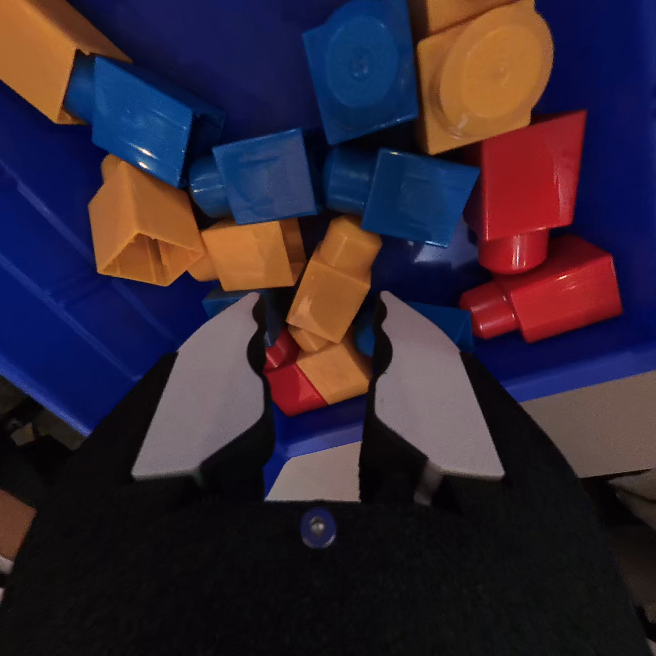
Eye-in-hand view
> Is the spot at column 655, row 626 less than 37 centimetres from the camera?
no
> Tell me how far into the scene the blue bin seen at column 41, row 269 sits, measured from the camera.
11.4 centimetres
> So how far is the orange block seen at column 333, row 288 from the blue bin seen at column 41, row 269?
11.7 centimetres
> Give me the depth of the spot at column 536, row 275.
13.3 centimetres
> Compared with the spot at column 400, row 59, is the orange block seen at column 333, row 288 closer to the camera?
no
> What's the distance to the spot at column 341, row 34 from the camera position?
7.3 centimetres
